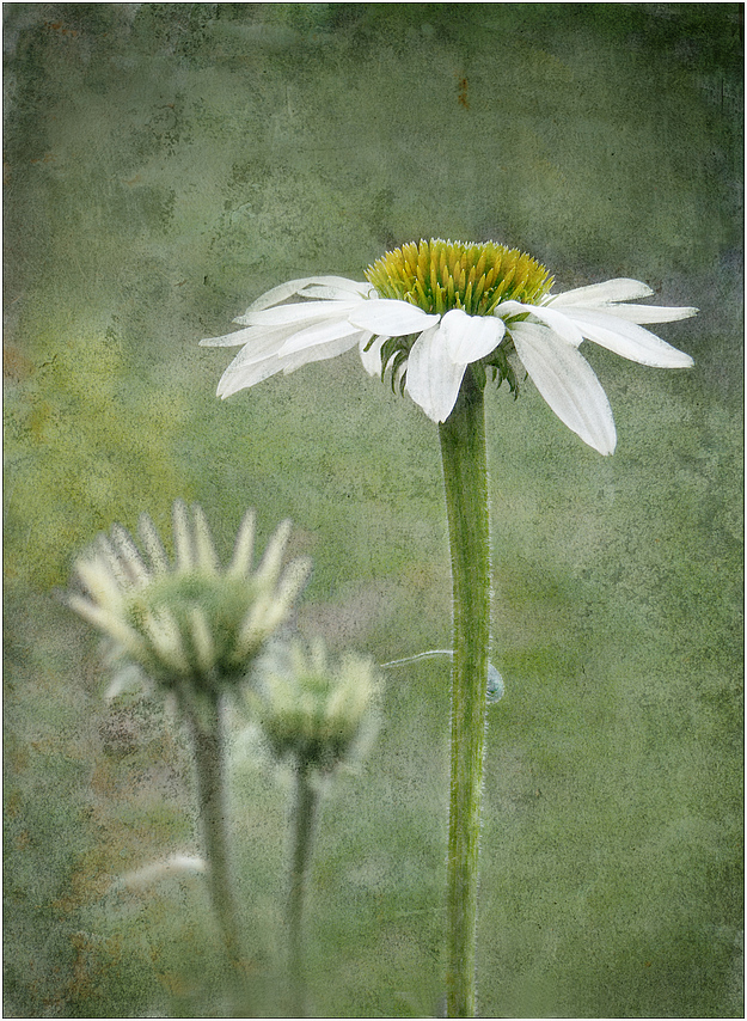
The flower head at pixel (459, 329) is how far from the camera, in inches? Looks like 8.2 inches.
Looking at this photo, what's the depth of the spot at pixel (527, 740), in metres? Looks like 0.258 metres.
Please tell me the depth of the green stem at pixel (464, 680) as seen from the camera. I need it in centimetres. Close to 22.3 centimetres.
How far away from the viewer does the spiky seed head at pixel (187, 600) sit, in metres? Around 0.254 metres.
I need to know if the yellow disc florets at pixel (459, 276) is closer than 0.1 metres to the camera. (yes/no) No.
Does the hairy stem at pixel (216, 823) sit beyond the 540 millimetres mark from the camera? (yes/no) No.
